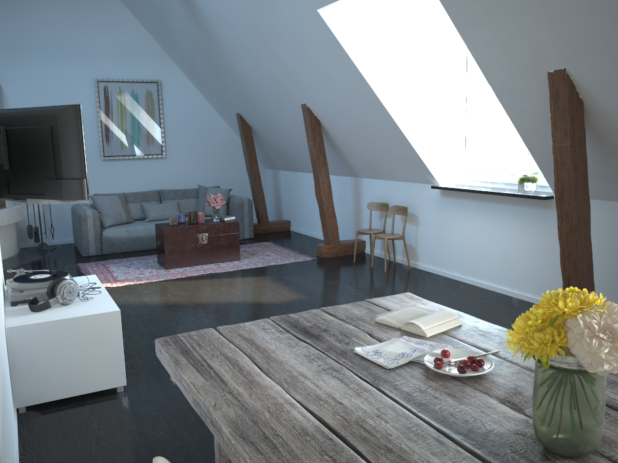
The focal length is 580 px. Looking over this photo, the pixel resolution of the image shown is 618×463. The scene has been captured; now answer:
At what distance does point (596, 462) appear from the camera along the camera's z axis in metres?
1.24

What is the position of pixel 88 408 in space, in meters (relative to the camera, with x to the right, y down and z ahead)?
(-1.24, 1.00, 3.28)

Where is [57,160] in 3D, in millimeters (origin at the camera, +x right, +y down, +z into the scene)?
(-1618, -460, 3753)

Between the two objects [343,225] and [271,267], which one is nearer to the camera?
[271,267]

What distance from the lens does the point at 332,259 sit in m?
7.06

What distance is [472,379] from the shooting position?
1664 mm

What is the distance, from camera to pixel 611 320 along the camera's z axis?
116 cm

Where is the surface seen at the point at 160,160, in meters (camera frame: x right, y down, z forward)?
(-2.34, -1.13, 9.19)

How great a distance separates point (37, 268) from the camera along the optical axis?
704 cm

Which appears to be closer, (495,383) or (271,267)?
(495,383)

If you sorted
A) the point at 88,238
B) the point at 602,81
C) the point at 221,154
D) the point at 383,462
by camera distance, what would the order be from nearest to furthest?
1. the point at 383,462
2. the point at 602,81
3. the point at 88,238
4. the point at 221,154

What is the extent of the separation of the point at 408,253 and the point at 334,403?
5.19 meters

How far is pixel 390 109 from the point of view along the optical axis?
5.62 meters

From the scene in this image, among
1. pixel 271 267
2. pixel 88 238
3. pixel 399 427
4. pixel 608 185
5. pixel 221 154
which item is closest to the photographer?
pixel 399 427

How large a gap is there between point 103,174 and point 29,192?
16.7ft

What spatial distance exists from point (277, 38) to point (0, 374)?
4699mm

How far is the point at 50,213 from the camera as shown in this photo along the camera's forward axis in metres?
8.56

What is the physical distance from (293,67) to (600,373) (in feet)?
18.4

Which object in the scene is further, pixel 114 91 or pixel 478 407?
pixel 114 91

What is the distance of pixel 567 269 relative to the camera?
159 inches

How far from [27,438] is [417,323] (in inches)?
85.5

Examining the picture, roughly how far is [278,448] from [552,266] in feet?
13.5

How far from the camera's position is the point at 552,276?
4.86 meters
